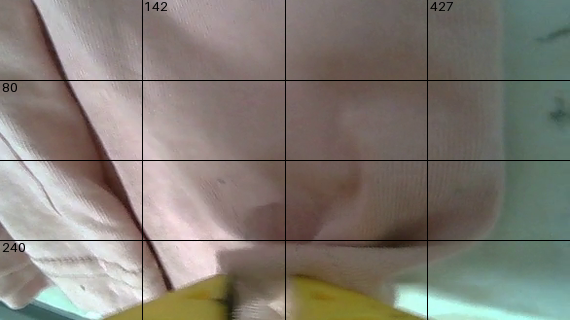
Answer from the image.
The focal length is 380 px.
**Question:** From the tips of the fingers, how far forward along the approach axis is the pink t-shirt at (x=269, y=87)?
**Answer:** 1.3 centimetres

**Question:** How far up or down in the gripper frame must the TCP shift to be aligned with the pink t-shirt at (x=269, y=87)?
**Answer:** Up by 4.8 centimetres

